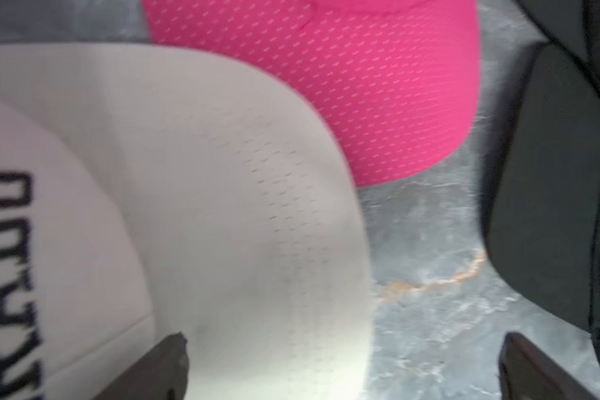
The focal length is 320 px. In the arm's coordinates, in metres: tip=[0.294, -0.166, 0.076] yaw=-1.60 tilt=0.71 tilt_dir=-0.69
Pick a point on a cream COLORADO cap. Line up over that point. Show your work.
Cream COLORADO cap: pixel (173, 187)
Going straight down, the gripper lands at: (279, 298)
Offset right in the picture ≈ -0.043 m
Offset up in the picture ≈ 0.047 m
Picture right, in the arm's axes = (cos(yaw), sin(yaw)) = (cos(-1.60), sin(-1.60)) = (-0.029, -1.000)
Picture up, in the arm's axes = (-sin(yaw), cos(yaw)) = (1.000, -0.029)
Move = offset right * picture right + offset up * picture up = -0.043 * (-0.029, -1.000) + 0.047 * (1.000, -0.029) = (0.048, 0.042) m
Target = tip + move = (0.294, -0.166) + (0.048, 0.042) = (0.342, -0.124) m
Length of the move = sqrt(0.048^2 + 0.042^2) = 0.064 m
Already lined up (within 0.02 m)? 0.064 >= 0.02, so no
